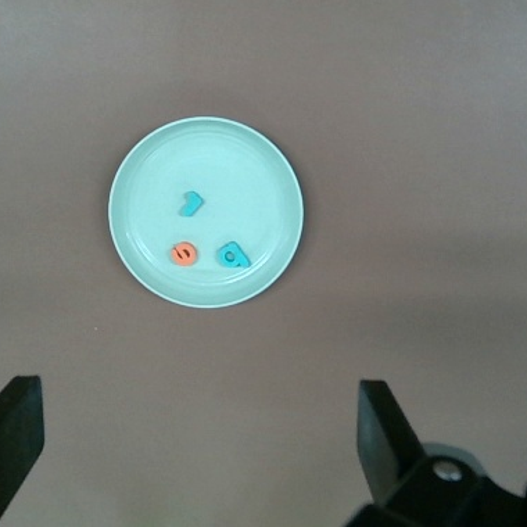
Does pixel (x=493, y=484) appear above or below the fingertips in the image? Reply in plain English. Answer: In the image, pixel (x=493, y=484) is below the fingertips.
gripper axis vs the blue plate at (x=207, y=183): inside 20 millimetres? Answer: no
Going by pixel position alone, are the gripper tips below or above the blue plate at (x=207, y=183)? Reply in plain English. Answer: In the photo, the gripper tips are below the blue plate at (x=207, y=183).
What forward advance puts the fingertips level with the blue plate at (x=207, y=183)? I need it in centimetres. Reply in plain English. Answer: The along-axis distance from the fingertips to the blue plate at (x=207, y=183) works out to 40.7 centimetres.
